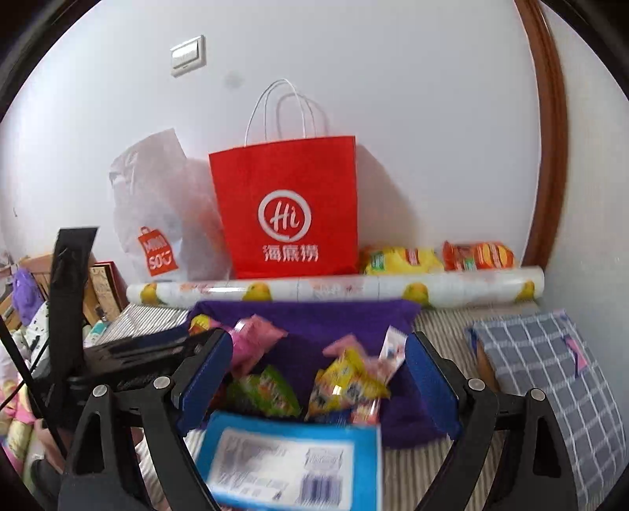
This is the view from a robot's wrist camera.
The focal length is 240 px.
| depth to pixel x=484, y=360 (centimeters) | 24.8 |
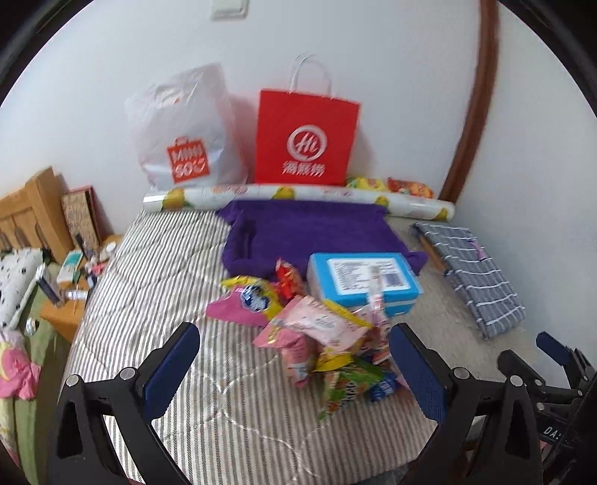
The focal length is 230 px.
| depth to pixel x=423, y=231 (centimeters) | 49.1 |
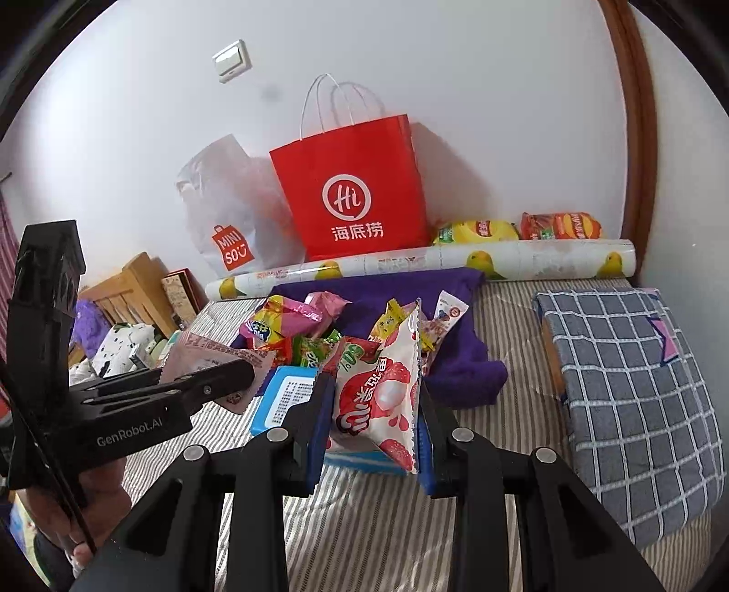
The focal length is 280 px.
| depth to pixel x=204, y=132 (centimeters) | 48.3 |
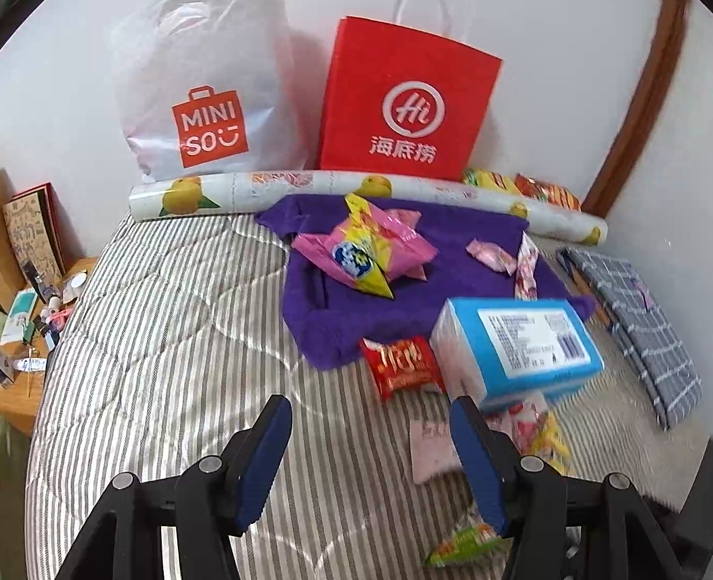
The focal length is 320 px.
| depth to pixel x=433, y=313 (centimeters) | 27.2 |
